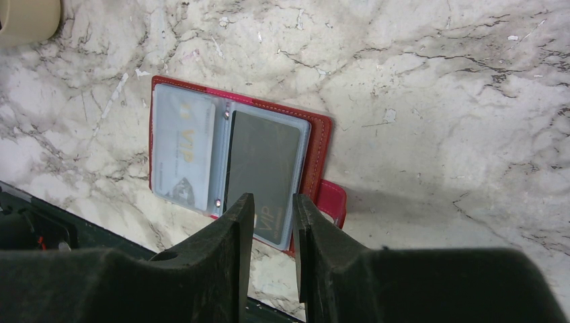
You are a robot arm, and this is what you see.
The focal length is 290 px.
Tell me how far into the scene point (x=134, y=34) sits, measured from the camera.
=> The picture puts point (x=134, y=34) at a depth of 9.6 inches.
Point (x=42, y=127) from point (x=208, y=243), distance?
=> The 3D distance between point (x=42, y=127) and point (x=208, y=243) comes to 15.3 inches.
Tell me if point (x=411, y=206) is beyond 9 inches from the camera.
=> No
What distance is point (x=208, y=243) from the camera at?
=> The scene depth at point (x=208, y=243) is 3.3 inches.
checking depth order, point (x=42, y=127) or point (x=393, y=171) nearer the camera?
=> Comparing how far point (x=42, y=127) and point (x=393, y=171) are from the camera, the nearer is point (x=393, y=171).
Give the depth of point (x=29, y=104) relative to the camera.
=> The range from the camera to point (x=29, y=104) is 13.9 inches.
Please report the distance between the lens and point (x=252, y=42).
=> The scene depth at point (x=252, y=42) is 7.7 inches.
